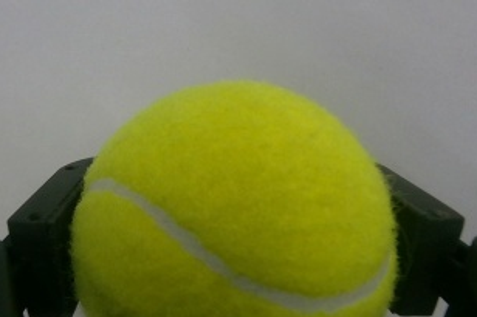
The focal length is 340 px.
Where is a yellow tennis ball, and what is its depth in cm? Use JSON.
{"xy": [234, 240], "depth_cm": 5.6}
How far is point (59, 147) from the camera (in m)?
0.127
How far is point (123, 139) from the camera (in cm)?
6.9
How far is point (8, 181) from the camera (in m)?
0.125
